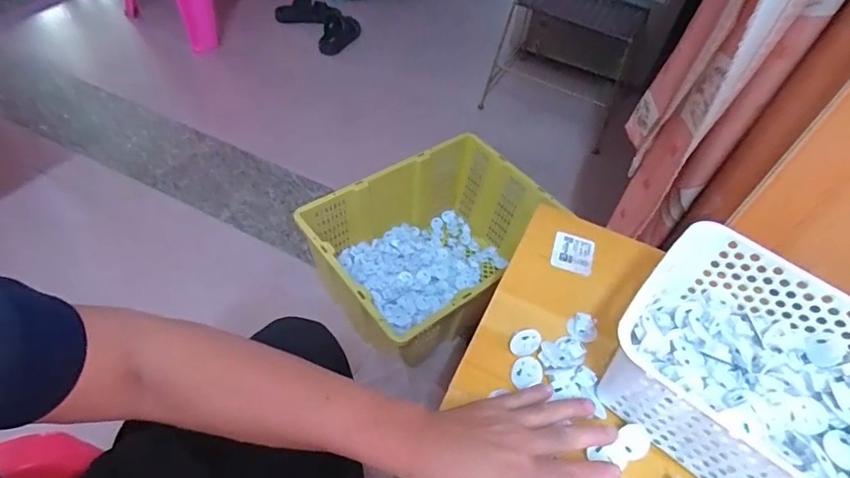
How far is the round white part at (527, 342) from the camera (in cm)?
49.0
